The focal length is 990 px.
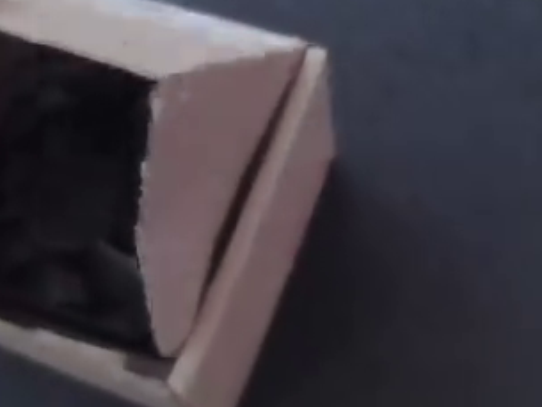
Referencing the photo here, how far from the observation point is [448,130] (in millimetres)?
412

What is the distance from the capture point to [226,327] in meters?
0.317

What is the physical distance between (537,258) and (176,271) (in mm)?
171

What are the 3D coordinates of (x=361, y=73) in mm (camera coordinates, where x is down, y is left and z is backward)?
(-56, -40, -426)

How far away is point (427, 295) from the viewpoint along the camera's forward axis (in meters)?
0.385

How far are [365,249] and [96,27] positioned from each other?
0.156 m

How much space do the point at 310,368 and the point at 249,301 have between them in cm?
5.6

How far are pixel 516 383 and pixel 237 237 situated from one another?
137mm

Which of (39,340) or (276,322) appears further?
(276,322)

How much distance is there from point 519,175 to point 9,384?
0.750 feet

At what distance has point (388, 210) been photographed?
400 millimetres

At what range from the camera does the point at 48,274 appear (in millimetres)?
381

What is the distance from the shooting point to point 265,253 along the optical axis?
1.104ft

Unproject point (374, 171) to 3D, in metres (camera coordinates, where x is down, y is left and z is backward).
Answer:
(-0.013, -0.043, -0.407)

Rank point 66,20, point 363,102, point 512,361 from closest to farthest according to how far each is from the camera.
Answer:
point 66,20 → point 512,361 → point 363,102

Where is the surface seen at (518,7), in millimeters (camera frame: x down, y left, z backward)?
(-89, -115, -432)

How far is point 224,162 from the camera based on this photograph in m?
0.294

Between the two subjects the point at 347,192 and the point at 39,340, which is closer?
the point at 39,340

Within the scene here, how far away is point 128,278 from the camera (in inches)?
14.74

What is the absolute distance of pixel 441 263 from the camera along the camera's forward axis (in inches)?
15.33

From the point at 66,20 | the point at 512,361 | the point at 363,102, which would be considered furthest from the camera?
the point at 363,102

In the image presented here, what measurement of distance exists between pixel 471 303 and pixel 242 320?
0.101 metres

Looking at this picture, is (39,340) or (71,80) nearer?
(39,340)
